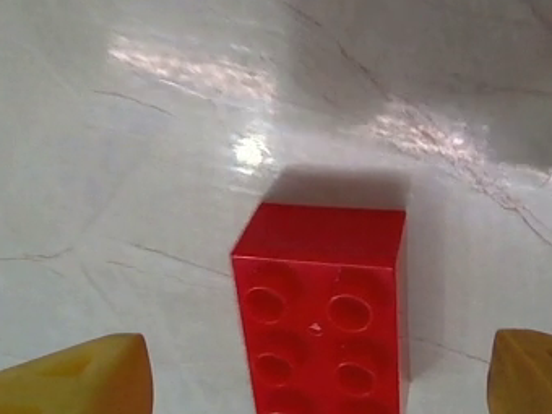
Gripper aimed at the red brick, within 3 centimeters? True or false?
True.
